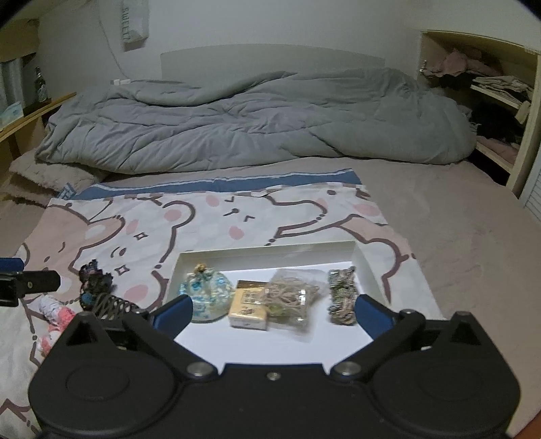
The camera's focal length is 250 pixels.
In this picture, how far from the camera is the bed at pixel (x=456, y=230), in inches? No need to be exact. Approximately 21 in.
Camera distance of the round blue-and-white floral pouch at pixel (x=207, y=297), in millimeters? Approximately 366 mm.
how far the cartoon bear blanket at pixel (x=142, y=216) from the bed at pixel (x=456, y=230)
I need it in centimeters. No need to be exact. Approximately 81 cm.
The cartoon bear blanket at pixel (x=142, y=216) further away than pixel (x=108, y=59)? No.
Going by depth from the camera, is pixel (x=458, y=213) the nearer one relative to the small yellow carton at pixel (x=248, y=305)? No.
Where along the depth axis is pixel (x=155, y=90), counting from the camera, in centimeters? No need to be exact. Approximately 90 cm.
